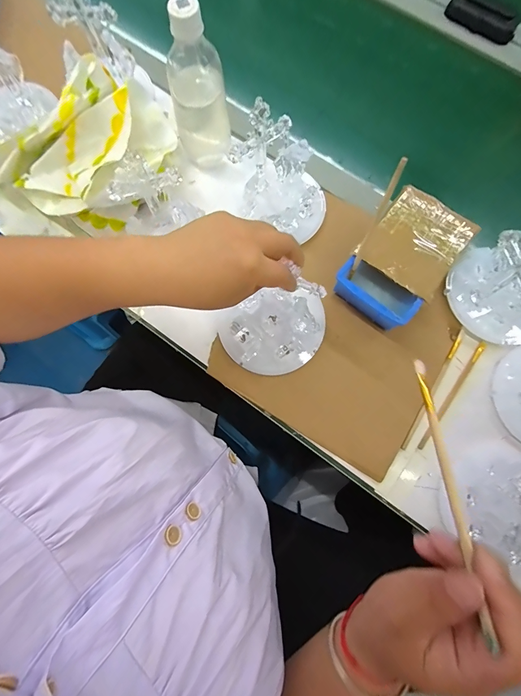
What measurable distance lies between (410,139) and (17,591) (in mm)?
836

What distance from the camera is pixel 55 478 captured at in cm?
20.5

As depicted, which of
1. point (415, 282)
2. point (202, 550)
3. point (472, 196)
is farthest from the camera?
point (472, 196)

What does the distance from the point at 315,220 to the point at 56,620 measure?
1.488 ft

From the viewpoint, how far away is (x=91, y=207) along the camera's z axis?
0.391 m

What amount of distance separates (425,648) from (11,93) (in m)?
0.749

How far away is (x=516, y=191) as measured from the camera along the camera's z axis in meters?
0.629

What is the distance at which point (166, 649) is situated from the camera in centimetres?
19.1

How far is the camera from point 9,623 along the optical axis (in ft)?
0.524

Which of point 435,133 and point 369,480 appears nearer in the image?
point 369,480

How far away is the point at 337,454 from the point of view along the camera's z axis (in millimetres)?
384

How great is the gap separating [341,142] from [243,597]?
2.512 feet

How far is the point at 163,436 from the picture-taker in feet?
0.937

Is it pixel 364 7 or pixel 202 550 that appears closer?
pixel 202 550

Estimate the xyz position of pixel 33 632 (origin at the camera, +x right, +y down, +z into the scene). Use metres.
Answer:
(-0.113, 0.141, 0.164)

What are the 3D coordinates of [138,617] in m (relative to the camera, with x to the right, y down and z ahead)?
(-0.072, 0.158, 0.194)

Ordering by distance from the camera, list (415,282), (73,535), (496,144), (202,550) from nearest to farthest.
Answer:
1. (73,535)
2. (202,550)
3. (415,282)
4. (496,144)

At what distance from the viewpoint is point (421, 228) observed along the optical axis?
15.24 inches

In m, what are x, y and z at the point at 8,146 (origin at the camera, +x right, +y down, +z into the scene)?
(-0.306, -0.244, 0.402)

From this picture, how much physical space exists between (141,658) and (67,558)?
68 mm

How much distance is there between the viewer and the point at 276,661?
9.75 inches

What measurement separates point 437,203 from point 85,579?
0.484 meters

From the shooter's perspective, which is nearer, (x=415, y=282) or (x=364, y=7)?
(x=415, y=282)
